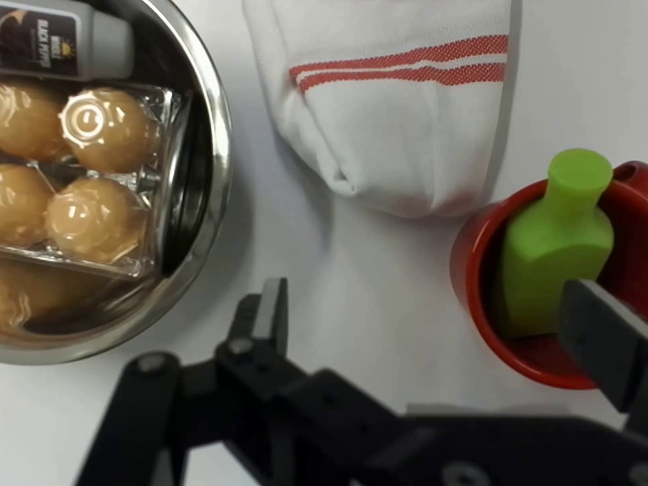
1. Report the point-to-point distance between the white tabletop at column 368, row 311 and the creased white cloth at column 395, row 122.
11.5 centimetres
2. Estimate depth: the creased white cloth at column 395, row 122.
24.8 centimetres
3. If I drew a straight line from the spot at pixel column 298, row 40 to the spot at pixel column 420, row 391, how long would it be?
21.6 centimetres
4. How far away from the viewer does the spot at pixel column 48, row 325 sit?
25.7 centimetres
